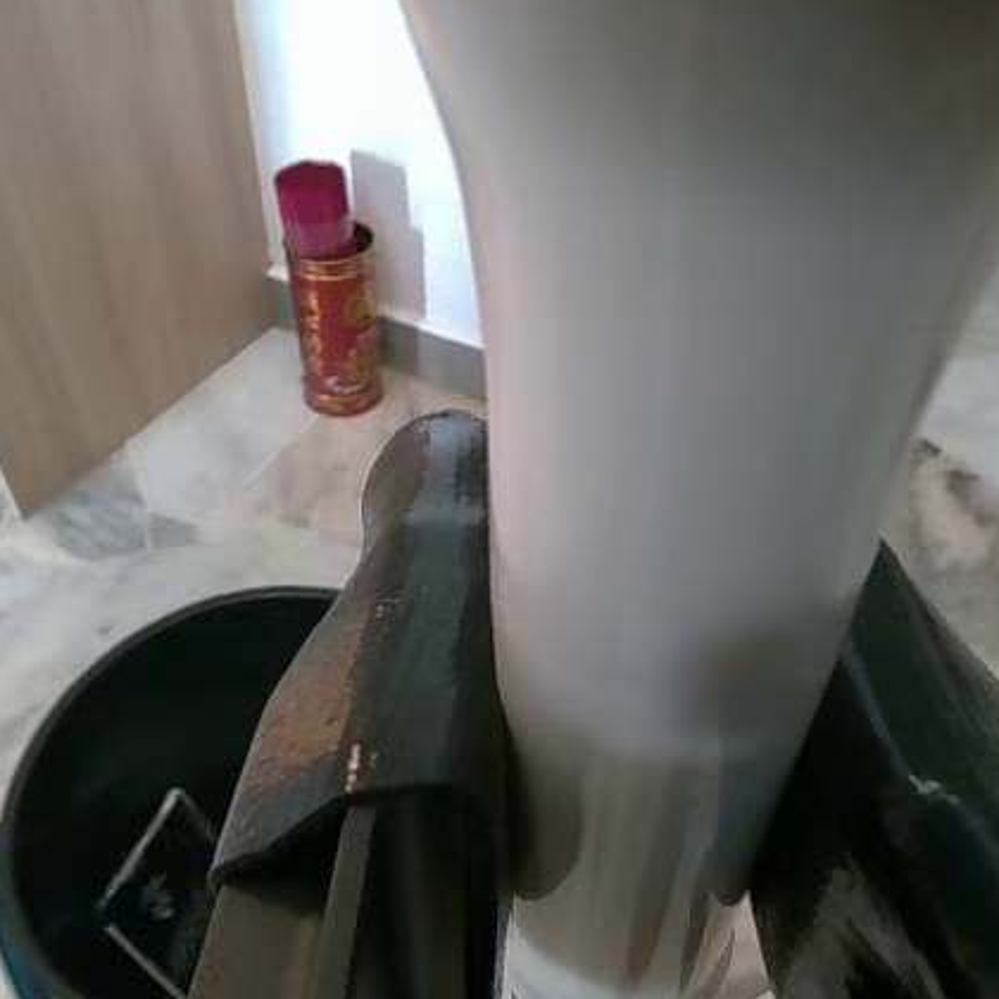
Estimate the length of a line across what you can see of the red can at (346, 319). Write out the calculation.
Physical size ≈ 9.2 cm
Edges: (297, 323), (375, 318)
Size in the image = √((375 - 297)² + (323 - 318)²) = 78 px
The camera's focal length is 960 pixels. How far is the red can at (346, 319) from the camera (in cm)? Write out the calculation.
Distance = focal length × physical size / size in the image = 960 × 9.2 / 78 = 113.2 cm
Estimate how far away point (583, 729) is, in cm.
5.9
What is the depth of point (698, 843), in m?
0.065
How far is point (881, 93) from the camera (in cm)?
5.1
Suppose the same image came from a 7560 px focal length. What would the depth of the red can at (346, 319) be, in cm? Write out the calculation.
Distance = focal length × physical size / size in the image = 7560 × 9.2 / 78 = 891.7 cm
